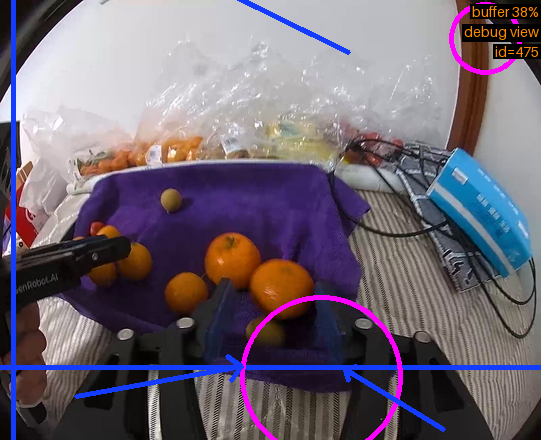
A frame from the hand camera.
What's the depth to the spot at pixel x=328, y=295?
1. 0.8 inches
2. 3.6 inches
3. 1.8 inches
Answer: 2
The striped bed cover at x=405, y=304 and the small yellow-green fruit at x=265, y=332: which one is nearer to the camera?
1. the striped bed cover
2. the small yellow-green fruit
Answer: 2
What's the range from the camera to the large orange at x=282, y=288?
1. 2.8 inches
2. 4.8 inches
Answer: 2
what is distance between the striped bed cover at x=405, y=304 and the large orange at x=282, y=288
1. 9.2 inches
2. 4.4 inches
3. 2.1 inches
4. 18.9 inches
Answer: 2
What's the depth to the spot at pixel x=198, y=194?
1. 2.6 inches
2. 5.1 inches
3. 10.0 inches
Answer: 3
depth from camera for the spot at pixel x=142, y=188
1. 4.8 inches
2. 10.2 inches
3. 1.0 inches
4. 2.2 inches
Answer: 2
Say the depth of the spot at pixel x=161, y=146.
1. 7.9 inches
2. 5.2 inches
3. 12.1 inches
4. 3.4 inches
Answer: 3
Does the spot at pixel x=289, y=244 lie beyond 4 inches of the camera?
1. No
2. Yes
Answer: 2
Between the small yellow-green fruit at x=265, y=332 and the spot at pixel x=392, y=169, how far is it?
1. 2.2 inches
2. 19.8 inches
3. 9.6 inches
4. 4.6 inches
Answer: 3
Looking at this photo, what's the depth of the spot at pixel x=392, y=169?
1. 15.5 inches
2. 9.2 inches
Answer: 2
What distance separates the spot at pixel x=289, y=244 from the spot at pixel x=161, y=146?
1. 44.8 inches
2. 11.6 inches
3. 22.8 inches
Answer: 2
